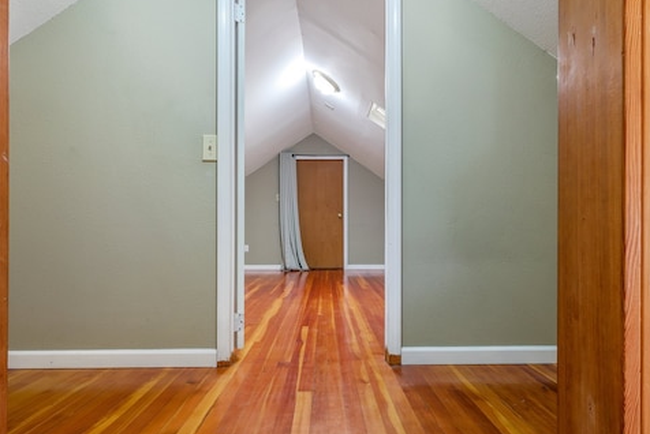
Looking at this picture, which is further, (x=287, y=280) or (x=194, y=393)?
(x=287, y=280)

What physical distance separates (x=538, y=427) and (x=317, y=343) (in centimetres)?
122

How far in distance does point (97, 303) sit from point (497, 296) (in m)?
1.77

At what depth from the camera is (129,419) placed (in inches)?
52.5

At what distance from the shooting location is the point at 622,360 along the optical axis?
43 centimetres

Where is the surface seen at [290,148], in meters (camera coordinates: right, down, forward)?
(-0.52, -1.03, 6.54)

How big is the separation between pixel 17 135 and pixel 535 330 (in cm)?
242

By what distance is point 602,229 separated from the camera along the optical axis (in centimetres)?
47

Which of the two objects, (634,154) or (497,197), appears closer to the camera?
(634,154)

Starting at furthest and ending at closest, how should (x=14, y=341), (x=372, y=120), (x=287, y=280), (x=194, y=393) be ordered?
(x=287, y=280) > (x=372, y=120) > (x=14, y=341) > (x=194, y=393)

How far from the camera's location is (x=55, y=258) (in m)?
1.88

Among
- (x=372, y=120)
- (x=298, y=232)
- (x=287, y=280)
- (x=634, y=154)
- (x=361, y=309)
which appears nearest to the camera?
(x=634, y=154)

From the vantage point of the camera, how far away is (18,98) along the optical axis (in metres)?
1.89

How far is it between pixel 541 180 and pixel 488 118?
372mm

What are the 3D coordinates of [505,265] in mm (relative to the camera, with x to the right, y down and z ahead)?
(823, 222, 1915)

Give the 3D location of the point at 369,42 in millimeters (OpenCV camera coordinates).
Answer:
(300, -1156, 2918)

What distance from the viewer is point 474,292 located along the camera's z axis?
6.25 feet

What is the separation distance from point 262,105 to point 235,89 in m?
2.33

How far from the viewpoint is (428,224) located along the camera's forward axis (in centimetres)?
192

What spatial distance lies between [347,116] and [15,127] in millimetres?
3400

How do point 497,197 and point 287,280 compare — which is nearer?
point 497,197

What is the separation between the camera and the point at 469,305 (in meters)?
1.90

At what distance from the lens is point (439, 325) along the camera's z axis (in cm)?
189
